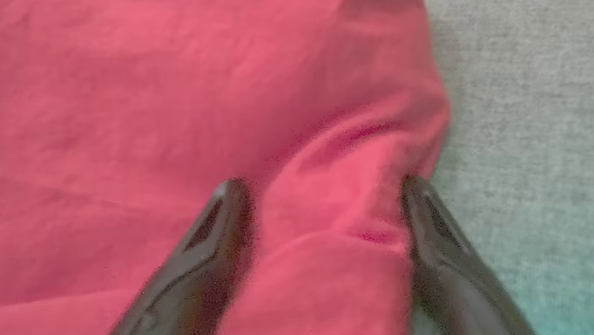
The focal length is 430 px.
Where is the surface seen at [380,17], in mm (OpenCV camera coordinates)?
(19, -34, 96)

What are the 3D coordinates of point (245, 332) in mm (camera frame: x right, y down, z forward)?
(-9, 29, 77)

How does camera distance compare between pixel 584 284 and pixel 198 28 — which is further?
pixel 198 28

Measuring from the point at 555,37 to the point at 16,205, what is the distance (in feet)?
0.461

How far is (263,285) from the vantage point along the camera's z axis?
8.0 centimetres

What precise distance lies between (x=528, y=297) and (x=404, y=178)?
3.4cm

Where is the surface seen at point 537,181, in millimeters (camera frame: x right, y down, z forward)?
(52, 3, 91)

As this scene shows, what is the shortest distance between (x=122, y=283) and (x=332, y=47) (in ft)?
0.222

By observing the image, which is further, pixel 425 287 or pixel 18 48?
pixel 18 48

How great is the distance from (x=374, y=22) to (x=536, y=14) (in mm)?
58

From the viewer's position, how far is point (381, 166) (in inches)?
3.61

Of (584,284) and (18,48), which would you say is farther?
(18,48)

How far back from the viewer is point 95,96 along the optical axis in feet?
0.346

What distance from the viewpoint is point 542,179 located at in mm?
91

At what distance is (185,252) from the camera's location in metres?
0.085

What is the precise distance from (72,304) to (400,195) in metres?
0.071

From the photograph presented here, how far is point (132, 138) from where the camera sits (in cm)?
10.3

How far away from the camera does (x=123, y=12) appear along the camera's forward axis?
10.8cm

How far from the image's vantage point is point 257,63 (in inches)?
3.77

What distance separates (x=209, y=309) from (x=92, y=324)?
0.024m

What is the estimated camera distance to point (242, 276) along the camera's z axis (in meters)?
0.089
